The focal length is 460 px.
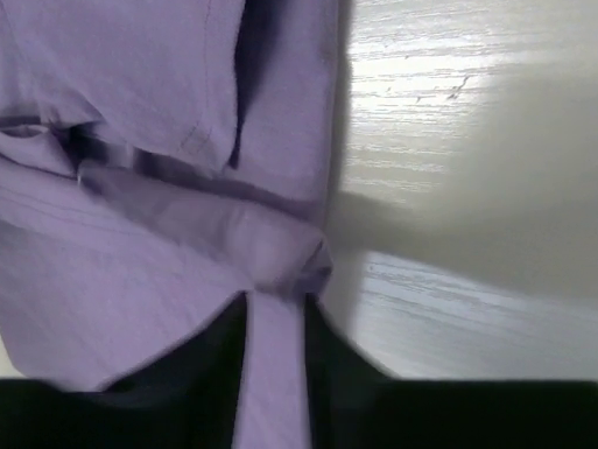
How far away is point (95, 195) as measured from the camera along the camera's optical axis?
19.7 cm

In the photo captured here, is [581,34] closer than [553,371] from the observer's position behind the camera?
Yes

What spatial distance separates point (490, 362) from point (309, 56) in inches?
4.54

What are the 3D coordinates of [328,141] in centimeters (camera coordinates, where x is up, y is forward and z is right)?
(2.7, 15.1, 0.9)

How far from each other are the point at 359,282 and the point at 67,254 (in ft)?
0.56

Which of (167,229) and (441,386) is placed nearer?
(441,386)

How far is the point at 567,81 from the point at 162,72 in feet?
0.43

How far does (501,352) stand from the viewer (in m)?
0.15

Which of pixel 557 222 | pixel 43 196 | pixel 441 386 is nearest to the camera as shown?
pixel 441 386

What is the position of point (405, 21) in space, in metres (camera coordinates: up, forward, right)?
(0.056, 0.129, 0.029)

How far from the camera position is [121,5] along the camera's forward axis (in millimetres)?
171

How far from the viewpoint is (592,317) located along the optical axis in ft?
0.43

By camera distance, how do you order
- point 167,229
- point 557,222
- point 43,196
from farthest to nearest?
point 43,196 > point 167,229 > point 557,222

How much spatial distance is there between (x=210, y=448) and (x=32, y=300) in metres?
0.24

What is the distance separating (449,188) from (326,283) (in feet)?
0.19

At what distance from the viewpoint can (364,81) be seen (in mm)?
141

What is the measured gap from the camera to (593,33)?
0.11 m

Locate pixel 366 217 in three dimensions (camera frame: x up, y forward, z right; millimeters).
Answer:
(2, 156, 23)

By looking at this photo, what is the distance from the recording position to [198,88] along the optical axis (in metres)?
0.16

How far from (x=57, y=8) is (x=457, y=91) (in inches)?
6.33

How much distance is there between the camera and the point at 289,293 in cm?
15.6

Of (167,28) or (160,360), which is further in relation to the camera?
(167,28)

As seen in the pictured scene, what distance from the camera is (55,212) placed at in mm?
219
